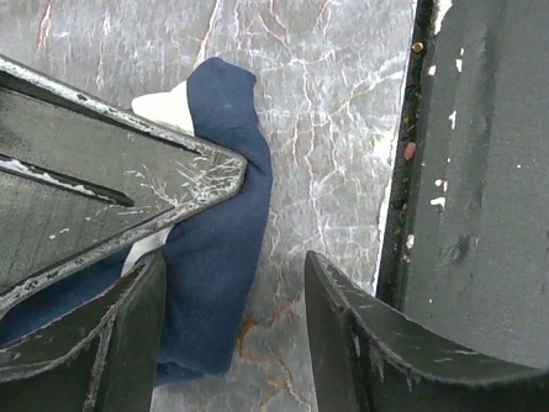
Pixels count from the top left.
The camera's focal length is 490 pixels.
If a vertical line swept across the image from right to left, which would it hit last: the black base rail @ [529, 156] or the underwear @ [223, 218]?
the underwear
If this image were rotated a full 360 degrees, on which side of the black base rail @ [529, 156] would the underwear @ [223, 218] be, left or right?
left
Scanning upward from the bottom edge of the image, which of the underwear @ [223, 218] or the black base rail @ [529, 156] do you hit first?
the underwear
